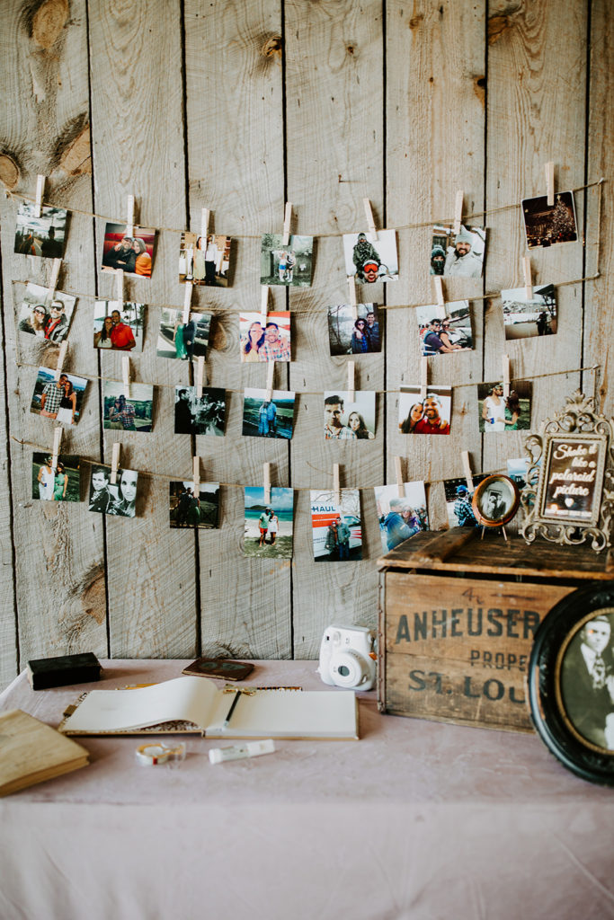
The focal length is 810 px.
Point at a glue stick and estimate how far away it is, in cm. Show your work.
Location: (241, 751)
Opposite edges: (209, 757), (274, 745)
Size in the image = √((274 - 209)² + (757 - 745)²) = 66 px
Actual size ≈ 10.6 cm
Distance from the camera = focal length · actual size / size in the image = 810 · 10.6 / 66 = 130.1 cm
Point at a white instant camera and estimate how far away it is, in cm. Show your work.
Location: (348, 657)
Opposite edges: (342, 626), (355, 689)
Size in the image = √((355 - 342)² + (689 - 626)²) = 64 px
Actual size ≈ 11.8 cm
Distance from the camera = focal length · actual size / size in the image = 810 · 11.8 / 64 = 149.3 cm
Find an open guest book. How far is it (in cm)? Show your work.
Location: (217, 711)
Opposite edges: (67, 711), (357, 713)
Size in the image = √((357 - 67)² + (713 - 711)²) = 290 px
Actual size ≈ 49.5 cm
Distance from the camera = focal length · actual size / size in the image = 810 · 49.5 / 290 = 138.3 cm
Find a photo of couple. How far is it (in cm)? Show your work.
Location: (45, 313)
Opposite edges: (24, 295), (67, 331)
Size in the image = √((67 - 24)² + (331 - 295)²) = 56 px
Actual size ≈ 11.4 cm
Distance from the camera = focal length · actual size / size in the image = 810 · 11.4 / 56 = 164.9 cm
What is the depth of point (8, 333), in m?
1.639
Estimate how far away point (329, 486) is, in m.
1.625
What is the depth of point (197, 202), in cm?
159.9
